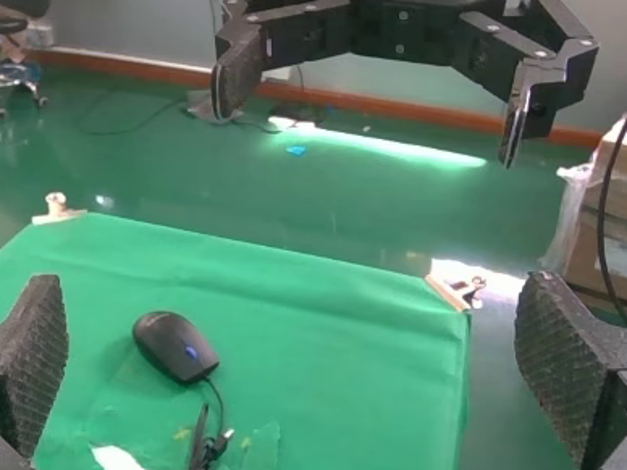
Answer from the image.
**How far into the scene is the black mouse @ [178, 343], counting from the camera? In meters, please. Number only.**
0.70

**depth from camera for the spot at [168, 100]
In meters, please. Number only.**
3.27

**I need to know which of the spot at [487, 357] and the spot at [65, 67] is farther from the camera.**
spot at [65, 67]

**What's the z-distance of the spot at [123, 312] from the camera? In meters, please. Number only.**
0.75

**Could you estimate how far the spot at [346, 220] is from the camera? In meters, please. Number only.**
2.46

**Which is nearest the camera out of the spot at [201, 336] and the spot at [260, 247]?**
spot at [201, 336]

